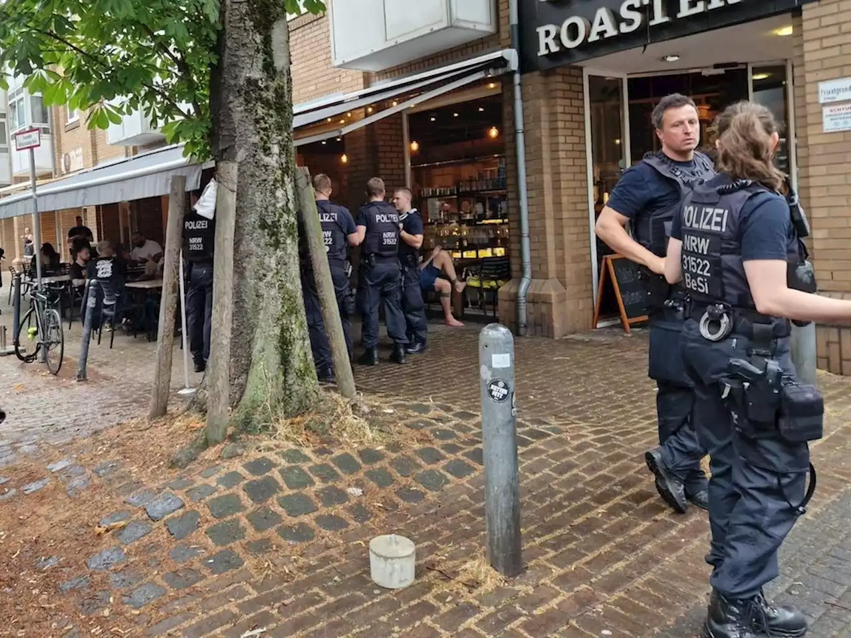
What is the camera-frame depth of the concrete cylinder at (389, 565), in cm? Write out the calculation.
Edge pixels: (392, 533), (392, 589)
True size across the view ≈ 24.6 cm
Apparent size = 589 − 533 = 56 px
Focal length ≈ 790 px
Distance = focal length × true size / apparent size = 790 × 24.6 / 56 = 347.0 cm
